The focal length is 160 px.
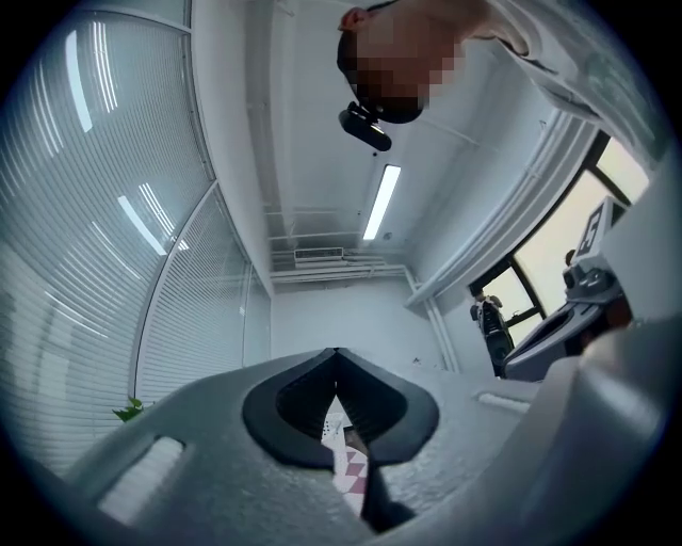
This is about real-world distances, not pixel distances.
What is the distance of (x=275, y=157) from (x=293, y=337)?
9.298ft

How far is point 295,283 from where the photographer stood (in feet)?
10.909

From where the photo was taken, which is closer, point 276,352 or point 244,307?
point 244,307

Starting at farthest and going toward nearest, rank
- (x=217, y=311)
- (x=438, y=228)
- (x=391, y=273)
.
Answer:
(x=391, y=273) > (x=438, y=228) > (x=217, y=311)

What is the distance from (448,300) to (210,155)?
3.959 metres

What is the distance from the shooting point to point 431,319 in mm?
3022

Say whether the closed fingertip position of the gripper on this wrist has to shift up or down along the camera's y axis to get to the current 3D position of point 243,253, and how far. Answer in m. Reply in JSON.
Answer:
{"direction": "up", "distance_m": 0.267}

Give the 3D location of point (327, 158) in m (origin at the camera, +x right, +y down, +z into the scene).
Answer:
(-0.154, -1.596, 1.971)

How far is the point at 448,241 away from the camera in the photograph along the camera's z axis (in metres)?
2.565

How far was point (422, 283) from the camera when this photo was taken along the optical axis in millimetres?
3244

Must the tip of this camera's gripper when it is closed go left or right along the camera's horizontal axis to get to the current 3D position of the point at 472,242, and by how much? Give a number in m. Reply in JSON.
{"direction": "right", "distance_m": 1.785}

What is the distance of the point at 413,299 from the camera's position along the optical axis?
3.101m

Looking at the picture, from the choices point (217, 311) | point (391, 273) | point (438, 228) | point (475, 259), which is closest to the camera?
point (217, 311)

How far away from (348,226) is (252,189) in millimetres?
1844

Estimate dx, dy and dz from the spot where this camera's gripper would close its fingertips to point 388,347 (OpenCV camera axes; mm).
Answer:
(958, 1408, 2769)

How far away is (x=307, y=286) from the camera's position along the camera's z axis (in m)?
3.329

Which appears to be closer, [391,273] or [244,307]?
[244,307]

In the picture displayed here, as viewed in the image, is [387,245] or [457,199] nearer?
[457,199]

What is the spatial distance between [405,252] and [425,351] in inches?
89.84

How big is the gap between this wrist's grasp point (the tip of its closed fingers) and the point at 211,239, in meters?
1.346

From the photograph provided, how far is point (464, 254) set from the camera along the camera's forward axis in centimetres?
195.5

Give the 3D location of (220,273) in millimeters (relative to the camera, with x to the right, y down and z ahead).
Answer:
(-958, 12, 1126)

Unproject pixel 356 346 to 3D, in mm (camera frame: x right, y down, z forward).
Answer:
(329, 1376, 2812)

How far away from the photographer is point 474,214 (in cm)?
198.8

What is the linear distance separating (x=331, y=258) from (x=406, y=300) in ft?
6.602

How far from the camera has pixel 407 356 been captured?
9.250ft

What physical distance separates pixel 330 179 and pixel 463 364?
3.916 metres
